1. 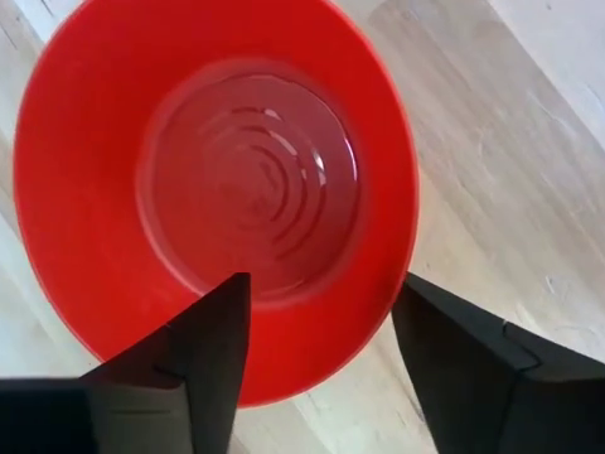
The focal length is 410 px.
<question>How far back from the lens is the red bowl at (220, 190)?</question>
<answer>0.153 m.</answer>
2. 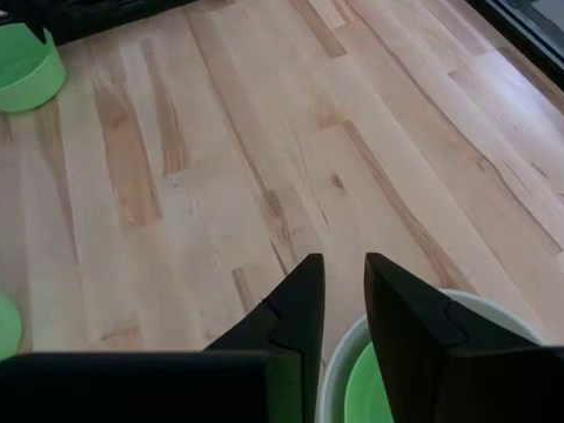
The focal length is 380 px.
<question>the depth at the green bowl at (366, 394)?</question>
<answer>0.242 m.</answer>
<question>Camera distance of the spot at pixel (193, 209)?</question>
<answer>0.391 m.</answer>
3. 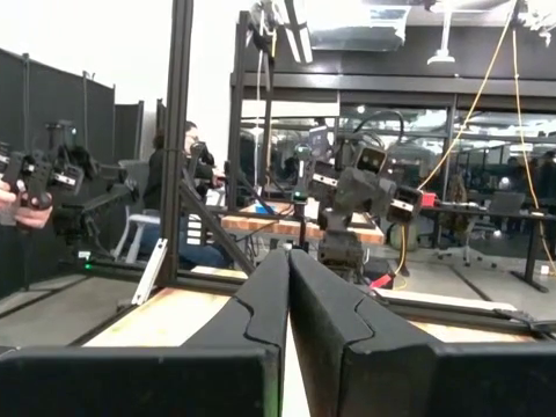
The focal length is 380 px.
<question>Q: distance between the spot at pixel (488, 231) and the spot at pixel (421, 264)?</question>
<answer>0.873 m.</answer>
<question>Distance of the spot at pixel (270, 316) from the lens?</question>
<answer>0.067 m.</answer>
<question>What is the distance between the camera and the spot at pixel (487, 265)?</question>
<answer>4.419 m.</answer>
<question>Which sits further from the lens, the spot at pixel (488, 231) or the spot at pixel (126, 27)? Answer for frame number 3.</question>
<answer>The spot at pixel (488, 231).</answer>
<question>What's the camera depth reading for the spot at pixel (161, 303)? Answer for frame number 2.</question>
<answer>0.348 m.</answer>
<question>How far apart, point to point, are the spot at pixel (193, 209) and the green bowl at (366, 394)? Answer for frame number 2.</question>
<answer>0.238 m.</answer>
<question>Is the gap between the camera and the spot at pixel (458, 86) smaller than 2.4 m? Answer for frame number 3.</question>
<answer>No.</answer>
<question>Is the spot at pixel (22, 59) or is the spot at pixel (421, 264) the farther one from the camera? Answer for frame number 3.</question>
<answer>The spot at pixel (421, 264).</answer>
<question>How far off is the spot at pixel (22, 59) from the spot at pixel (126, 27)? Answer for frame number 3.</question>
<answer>1.301 m.</answer>
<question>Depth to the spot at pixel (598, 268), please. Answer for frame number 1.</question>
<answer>0.127 m.</answer>
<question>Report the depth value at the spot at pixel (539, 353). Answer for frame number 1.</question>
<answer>0.065 m.</answer>
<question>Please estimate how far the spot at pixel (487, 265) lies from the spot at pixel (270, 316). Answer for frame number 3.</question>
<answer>5.005 m.</answer>
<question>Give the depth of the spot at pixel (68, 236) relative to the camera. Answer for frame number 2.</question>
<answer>0.396 m.</answer>
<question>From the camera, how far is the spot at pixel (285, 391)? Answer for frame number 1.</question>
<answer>0.109 m.</answer>
